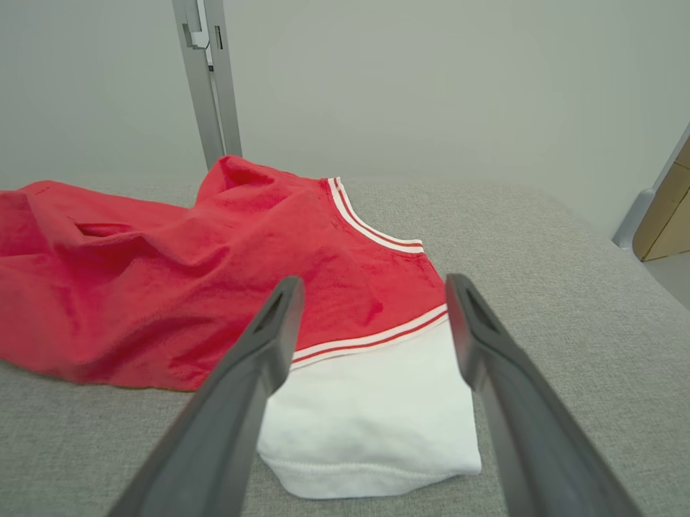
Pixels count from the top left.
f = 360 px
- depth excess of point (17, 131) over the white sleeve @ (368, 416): 48.9 cm
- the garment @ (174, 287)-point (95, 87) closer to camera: the garment @ (174, 287)
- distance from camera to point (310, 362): 21.3 cm
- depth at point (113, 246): 21.6 cm
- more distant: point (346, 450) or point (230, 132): point (230, 132)
